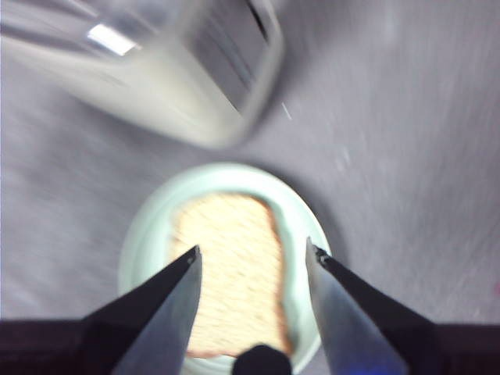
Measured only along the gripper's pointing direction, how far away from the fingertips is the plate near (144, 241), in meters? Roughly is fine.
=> 0.20
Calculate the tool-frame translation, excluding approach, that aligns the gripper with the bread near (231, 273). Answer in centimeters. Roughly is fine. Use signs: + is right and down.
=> -2, 12
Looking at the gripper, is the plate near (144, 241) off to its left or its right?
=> left
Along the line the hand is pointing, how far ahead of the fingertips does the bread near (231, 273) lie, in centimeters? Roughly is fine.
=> 16
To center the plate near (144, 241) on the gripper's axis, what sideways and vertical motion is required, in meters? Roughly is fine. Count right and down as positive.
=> -0.11, 0.11
